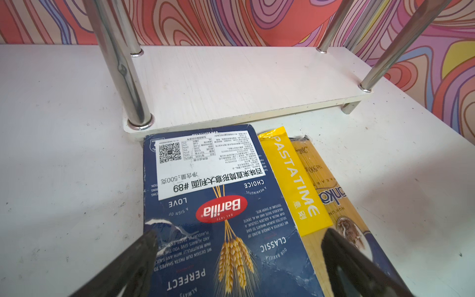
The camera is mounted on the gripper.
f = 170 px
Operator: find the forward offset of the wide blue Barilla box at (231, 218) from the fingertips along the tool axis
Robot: 49 millimeters.
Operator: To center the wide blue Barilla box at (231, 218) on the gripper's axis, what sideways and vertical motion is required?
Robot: 7 millimeters left, 41 millimeters down.
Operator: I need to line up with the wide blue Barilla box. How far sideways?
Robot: 7 millimeters left.
